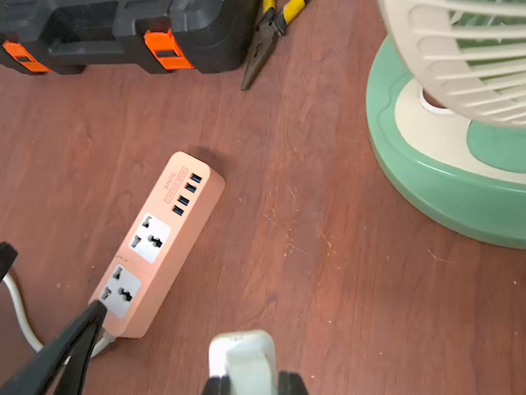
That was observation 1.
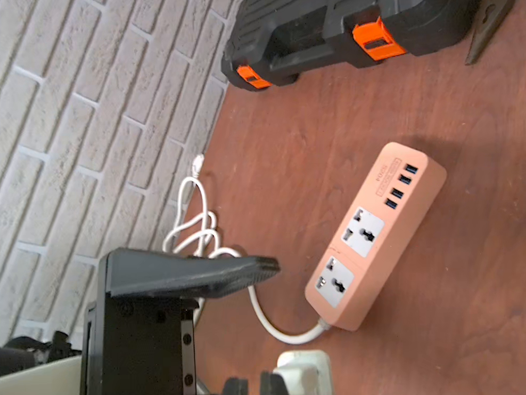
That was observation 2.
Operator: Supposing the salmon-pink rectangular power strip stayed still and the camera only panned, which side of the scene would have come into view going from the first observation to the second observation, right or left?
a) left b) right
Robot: a) left
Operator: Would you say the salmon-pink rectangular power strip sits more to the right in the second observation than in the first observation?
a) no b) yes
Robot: b) yes
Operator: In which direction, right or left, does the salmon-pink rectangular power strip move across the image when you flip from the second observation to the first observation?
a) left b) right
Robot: a) left
